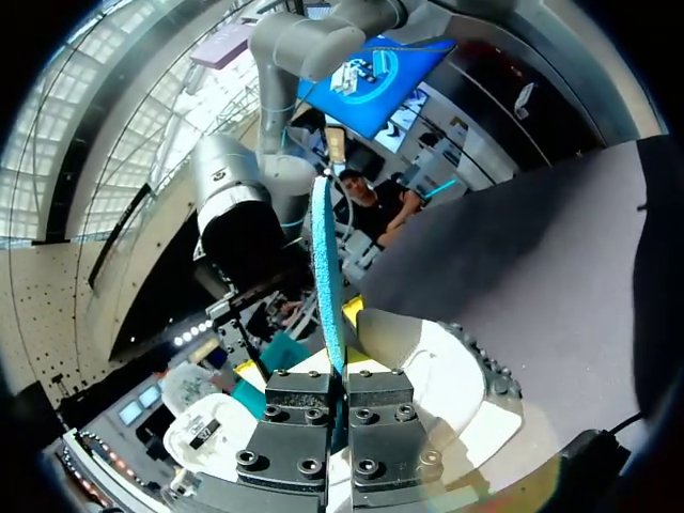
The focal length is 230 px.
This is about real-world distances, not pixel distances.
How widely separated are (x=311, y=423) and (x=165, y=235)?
5926 millimetres

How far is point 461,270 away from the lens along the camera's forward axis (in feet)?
0.957

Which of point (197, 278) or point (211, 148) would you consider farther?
point (197, 278)

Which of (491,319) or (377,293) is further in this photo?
(377,293)

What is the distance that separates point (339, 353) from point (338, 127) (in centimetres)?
572.3

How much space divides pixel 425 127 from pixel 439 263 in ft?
11.930

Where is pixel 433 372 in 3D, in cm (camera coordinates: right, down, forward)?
(4.6, 5.5, 9.6)

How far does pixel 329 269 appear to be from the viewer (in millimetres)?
84

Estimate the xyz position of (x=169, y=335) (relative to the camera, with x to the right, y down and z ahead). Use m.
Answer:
(-4.581, 1.965, 4.576)

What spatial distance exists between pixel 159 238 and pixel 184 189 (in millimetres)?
1335

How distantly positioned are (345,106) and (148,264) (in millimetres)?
5729

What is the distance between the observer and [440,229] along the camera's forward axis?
1.609 feet

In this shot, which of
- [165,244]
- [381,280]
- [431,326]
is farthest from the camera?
[165,244]

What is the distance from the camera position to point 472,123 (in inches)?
50.67

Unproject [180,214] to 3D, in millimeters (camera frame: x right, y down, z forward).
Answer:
(-3760, -1123, 4278)

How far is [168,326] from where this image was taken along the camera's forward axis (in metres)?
4.592

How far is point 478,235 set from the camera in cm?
30.7

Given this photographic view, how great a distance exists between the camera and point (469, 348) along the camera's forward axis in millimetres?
98

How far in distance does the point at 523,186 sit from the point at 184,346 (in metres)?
6.763

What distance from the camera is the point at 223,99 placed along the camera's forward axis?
3542 millimetres

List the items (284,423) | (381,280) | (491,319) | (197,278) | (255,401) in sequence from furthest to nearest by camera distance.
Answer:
(197,278) → (381,280) → (255,401) → (491,319) → (284,423)

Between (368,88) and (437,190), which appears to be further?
(437,190)

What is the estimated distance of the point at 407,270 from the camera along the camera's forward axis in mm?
513
